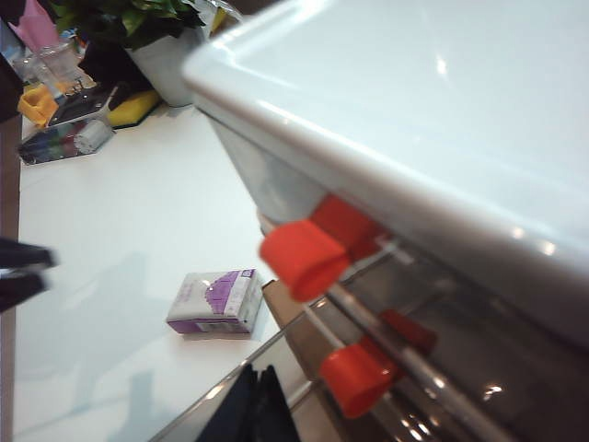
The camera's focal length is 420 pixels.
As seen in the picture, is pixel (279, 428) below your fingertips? yes
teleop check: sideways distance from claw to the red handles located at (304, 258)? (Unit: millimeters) 10 mm to the right
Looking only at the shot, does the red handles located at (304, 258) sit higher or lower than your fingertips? higher
